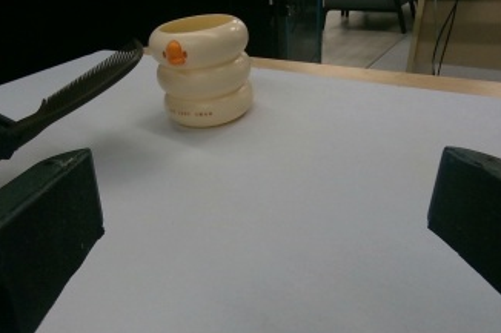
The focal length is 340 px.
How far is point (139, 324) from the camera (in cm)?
18.1
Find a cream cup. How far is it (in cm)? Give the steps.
Position in the image: (202, 68)
Edge pixels: (157, 76), (250, 65)
Size in pixels = sqrt((250 - 157)^2 + (76 - 65)^2) = 94 px
True size: about 9.8 cm
Distance = focal length * true size / size in pixels = 340 * 9.8 / 94 = 35.4 cm
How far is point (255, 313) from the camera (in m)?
0.18
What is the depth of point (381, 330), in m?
0.16
